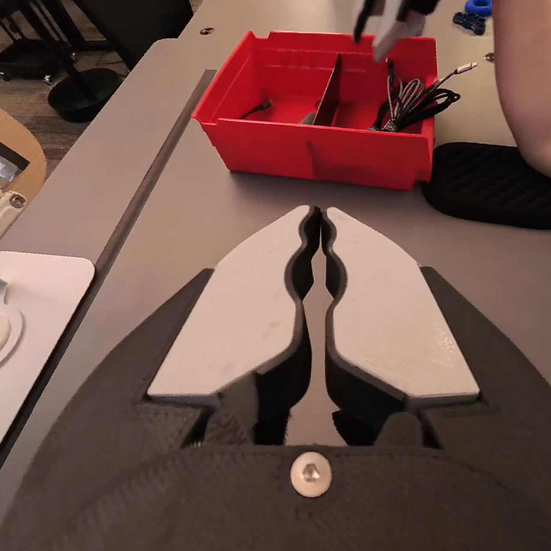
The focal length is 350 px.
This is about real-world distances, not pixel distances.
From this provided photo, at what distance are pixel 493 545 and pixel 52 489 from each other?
62 mm

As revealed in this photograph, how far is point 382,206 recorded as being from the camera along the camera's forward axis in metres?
0.430

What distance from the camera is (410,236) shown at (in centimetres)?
40.3

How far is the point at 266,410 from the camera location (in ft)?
0.249

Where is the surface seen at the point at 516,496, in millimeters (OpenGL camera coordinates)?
(34, -30, -48)

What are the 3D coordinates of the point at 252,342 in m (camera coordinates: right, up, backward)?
(-0.004, -0.014, -0.078)

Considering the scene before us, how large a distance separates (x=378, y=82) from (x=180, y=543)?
0.580m

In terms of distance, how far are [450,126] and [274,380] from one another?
0.544m

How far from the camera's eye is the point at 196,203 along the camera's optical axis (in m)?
0.489

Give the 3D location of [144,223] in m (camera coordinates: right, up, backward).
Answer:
(-0.171, 0.074, -0.487)

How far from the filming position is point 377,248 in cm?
9.9

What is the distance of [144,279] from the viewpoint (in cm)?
44.4

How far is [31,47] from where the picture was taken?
84.58 inches

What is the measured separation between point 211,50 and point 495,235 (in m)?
0.656

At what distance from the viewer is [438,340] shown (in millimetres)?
72

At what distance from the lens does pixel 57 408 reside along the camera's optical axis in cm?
39.1
